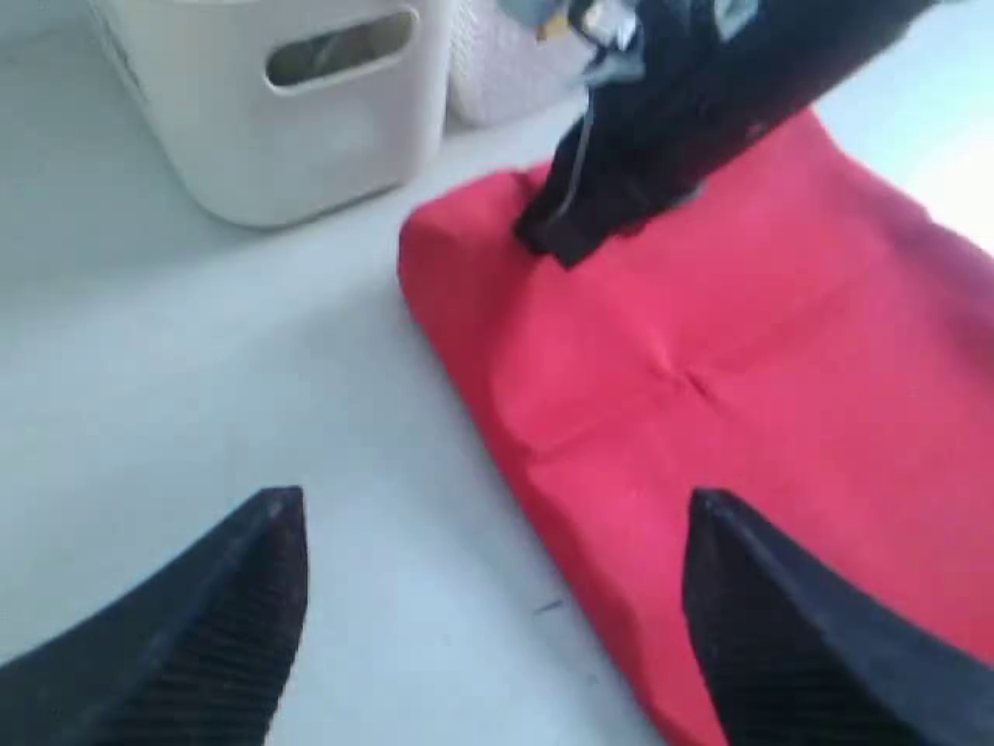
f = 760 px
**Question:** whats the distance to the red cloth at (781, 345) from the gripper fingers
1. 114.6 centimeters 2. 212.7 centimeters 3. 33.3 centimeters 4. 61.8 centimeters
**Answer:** 3

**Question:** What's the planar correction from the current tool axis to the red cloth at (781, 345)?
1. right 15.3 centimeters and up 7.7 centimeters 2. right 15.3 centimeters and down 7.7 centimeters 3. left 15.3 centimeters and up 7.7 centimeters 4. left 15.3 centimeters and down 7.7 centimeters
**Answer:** 2

